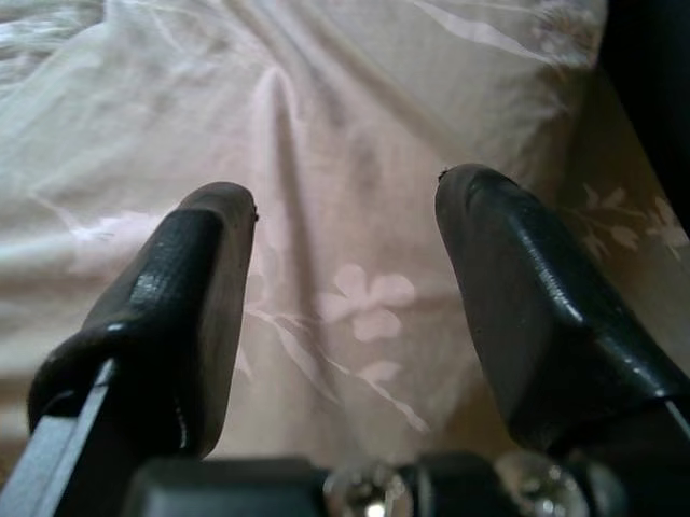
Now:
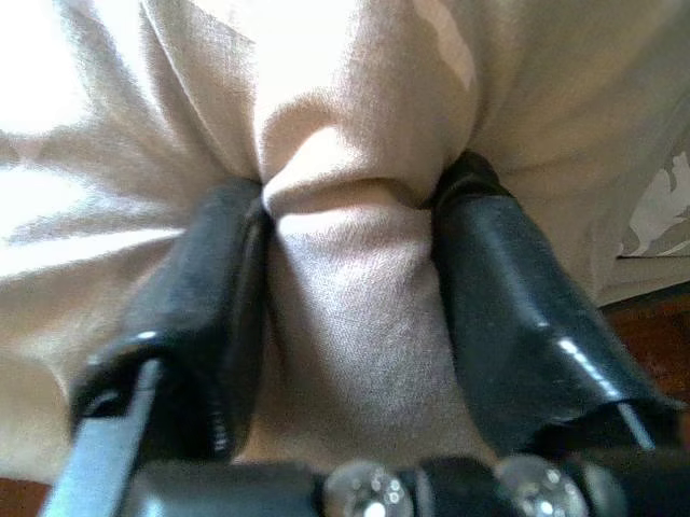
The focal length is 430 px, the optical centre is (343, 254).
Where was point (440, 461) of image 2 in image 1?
on the gripper
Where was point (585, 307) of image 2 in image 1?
on the gripper
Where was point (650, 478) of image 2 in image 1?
on the gripper
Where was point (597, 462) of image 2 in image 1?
on the gripper
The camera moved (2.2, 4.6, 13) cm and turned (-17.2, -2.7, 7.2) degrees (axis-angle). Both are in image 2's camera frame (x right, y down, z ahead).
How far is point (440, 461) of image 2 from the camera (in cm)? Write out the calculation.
Match in image 1: it moves with the camera, so can't triangulate
Depth: about 5.2 cm
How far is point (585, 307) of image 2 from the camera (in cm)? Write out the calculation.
Match in image 1: it moves with the camera, so can't triangulate
Depth: about 5.5 cm
